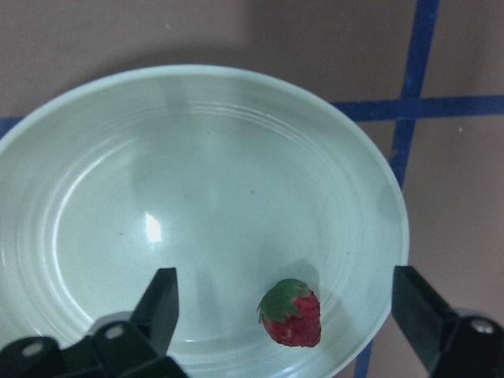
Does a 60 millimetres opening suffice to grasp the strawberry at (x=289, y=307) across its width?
Yes.
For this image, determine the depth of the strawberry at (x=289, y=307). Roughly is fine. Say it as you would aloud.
One hundred eighty-eight millimetres.
